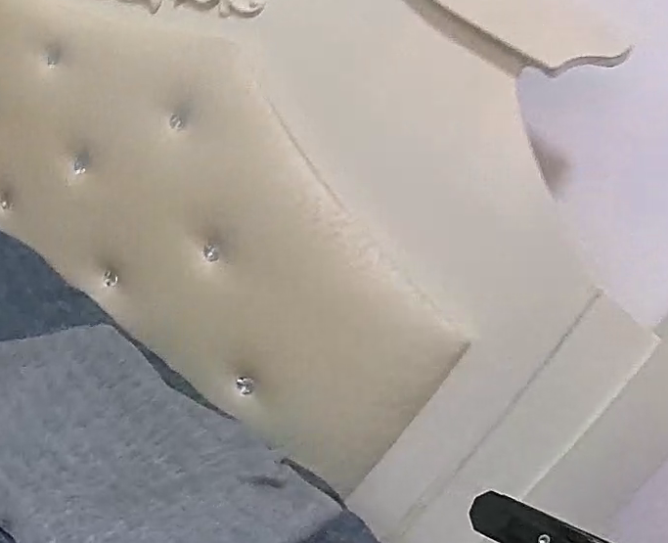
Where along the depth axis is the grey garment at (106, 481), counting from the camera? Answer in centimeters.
37.7
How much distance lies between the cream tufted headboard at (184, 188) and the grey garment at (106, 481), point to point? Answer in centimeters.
30.6
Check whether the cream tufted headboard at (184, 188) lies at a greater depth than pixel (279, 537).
Yes
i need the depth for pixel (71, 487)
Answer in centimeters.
35.9
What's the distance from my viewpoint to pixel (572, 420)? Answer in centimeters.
49.1
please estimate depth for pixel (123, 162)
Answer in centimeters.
60.0
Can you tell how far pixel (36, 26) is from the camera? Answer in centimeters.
61.5
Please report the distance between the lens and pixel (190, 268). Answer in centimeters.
59.0
